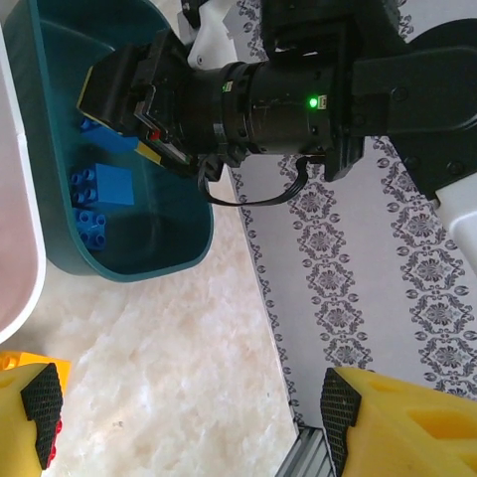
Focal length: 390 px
What's the horizontal offset of the white container @ (16, 248) from the tool tip in this view?

left 10.7 cm

Report the distance the white container @ (16, 248) lies ahead of the fingertips along the gripper's heading.

about 14.3 cm

